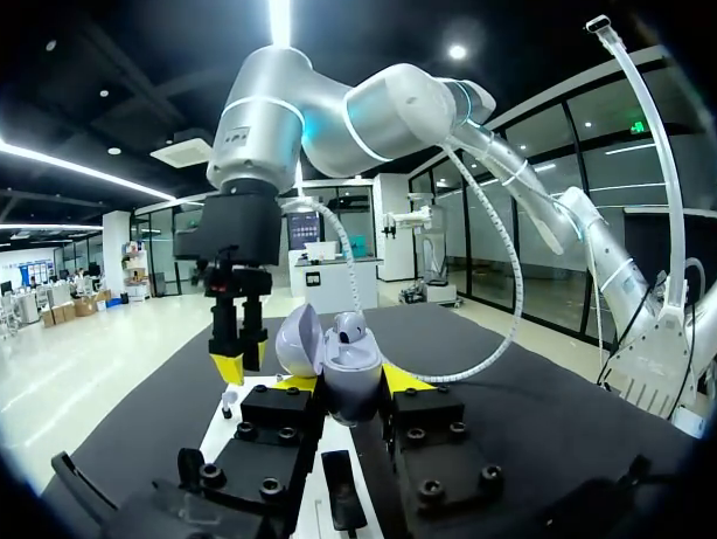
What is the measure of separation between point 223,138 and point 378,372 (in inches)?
9.11

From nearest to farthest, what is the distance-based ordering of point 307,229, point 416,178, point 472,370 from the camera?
point 472,370, point 307,229, point 416,178

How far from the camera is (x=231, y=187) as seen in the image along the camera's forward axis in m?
0.194

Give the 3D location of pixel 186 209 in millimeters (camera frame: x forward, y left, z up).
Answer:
(4417, 3852, 1353)

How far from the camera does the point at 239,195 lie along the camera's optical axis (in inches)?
7.48

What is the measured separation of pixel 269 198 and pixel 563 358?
1.981 metres

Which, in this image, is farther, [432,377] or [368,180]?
[368,180]

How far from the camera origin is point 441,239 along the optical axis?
2.840 meters

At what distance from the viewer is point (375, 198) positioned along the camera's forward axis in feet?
15.065

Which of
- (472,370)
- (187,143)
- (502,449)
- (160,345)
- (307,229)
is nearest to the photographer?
(502,449)

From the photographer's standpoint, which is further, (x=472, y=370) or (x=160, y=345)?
(x=160, y=345)

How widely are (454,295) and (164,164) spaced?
4.858 meters

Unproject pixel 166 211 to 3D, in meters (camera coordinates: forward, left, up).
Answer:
(4.300, 4.439, 1.376)

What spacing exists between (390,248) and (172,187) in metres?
4.663

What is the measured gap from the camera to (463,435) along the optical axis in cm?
6.3

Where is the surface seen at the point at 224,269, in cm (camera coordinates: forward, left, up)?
(18.1, 11.0, 0.0)

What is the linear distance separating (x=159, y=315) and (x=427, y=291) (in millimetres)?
3994

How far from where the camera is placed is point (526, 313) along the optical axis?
7.163ft

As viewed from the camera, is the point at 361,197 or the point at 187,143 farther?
the point at 361,197

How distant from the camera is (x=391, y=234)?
9.159ft

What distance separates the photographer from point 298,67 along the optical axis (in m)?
0.203

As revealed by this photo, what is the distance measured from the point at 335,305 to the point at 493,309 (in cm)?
186.2

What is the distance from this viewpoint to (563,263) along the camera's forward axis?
174.1 cm
